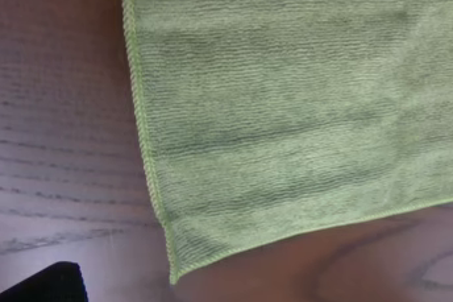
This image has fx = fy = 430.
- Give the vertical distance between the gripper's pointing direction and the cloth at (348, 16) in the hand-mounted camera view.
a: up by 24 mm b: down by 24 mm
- a: up by 24 mm
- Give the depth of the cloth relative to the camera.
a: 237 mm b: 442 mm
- a: 237 mm
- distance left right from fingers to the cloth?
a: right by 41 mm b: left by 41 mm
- a: right by 41 mm
